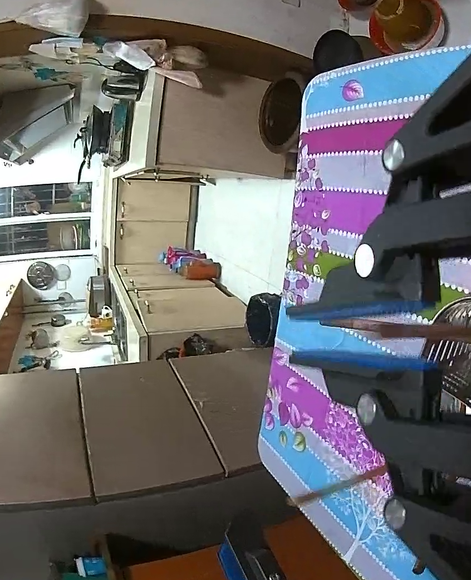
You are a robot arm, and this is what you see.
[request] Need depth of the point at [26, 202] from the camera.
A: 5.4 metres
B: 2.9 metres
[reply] B
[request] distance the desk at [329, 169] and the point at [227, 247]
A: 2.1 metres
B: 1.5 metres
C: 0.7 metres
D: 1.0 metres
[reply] A
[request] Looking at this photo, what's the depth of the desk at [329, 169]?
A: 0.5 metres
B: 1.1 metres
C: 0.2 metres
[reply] A
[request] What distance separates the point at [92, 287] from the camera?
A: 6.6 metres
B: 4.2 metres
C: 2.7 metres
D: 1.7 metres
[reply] C
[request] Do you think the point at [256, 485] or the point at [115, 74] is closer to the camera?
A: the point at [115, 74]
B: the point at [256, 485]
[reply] B
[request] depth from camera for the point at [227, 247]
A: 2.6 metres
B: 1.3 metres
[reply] A
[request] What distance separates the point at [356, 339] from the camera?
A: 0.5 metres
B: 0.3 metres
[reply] A
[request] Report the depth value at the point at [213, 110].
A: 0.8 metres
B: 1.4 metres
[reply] B
